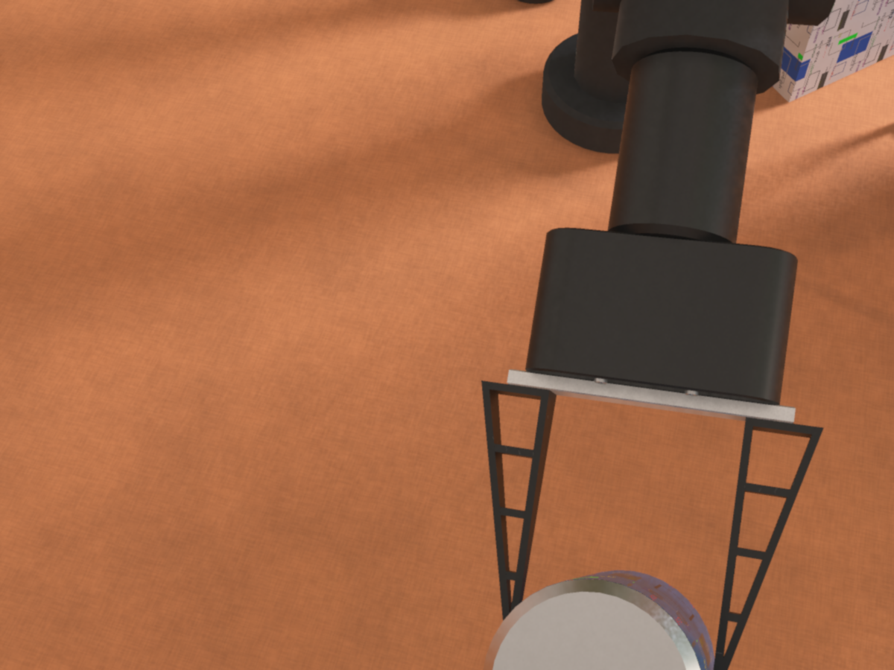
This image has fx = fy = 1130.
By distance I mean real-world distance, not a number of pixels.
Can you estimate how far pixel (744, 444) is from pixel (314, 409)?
approximately 396 mm
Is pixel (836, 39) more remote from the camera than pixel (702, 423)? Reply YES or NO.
YES
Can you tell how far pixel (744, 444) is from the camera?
approximately 415 mm
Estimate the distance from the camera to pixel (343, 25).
approximately 967 mm
